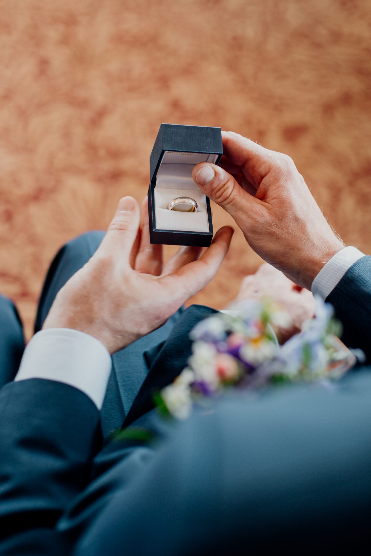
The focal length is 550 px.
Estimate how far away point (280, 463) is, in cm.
21.4
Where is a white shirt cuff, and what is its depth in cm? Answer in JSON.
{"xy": [68, 361], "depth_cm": 35.0}
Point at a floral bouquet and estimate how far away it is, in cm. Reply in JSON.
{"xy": [257, 353], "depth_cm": 29.6}
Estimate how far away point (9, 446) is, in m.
0.311
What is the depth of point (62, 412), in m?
0.329
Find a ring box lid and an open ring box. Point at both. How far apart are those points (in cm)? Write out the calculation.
Ring box lid: pixel (182, 154), depth ≈ 43.4 cm
Open ring box: pixel (181, 183), depth ≈ 47.5 cm
Gap across the image ≈ 1.6 cm
Depth gap = 47.5 − 43.4 = 4.1 cm
Total distance = √(gap across the image² + depth gap²) = √(1.6² + 4.1²) = 4.4 cm
